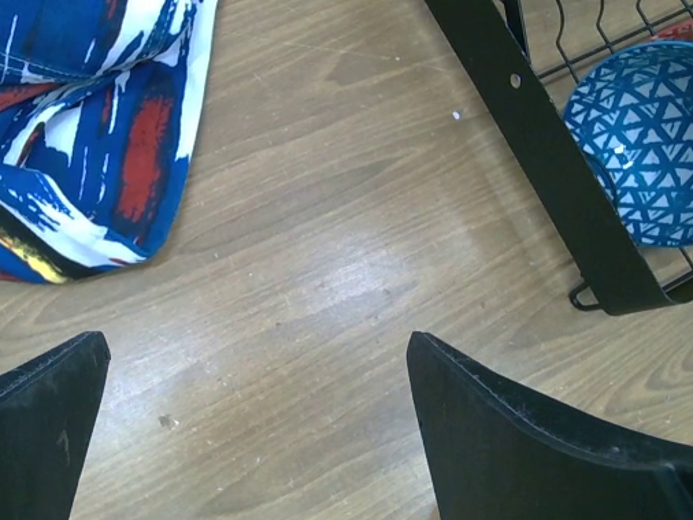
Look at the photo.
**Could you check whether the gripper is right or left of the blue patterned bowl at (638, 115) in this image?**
left

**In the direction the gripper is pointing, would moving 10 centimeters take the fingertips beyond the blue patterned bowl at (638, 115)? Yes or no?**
no

